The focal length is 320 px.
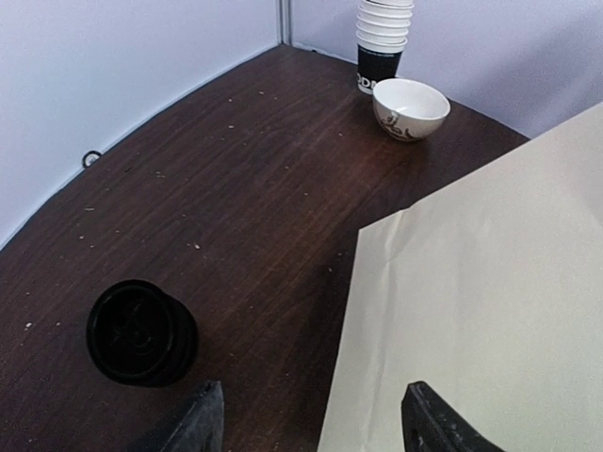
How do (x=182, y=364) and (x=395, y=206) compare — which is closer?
(x=182, y=364)

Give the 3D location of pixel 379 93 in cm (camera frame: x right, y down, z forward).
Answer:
(10.5, -21.5, 43.9)

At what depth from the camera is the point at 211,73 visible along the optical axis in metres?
0.596

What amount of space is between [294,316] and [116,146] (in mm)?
421

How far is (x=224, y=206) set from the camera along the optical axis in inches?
14.93

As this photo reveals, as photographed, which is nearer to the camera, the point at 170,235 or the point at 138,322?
the point at 138,322

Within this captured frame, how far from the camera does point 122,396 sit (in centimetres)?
24.5

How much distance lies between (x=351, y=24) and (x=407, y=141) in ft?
1.210

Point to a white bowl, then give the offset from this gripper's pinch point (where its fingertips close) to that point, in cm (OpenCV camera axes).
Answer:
[410, 105], offset (16.0, -26.1, 36.9)

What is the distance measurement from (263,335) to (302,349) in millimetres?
40

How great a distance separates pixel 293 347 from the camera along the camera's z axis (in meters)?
0.284

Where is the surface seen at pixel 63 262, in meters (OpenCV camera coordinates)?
(-0.322, 0.034, 0.329)

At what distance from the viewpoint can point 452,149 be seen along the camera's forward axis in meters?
0.450

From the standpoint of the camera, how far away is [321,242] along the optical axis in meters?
0.351

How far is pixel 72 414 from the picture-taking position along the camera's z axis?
0.226 metres

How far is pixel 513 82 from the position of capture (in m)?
0.484

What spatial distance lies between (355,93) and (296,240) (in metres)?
0.335

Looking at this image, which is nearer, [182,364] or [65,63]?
[182,364]
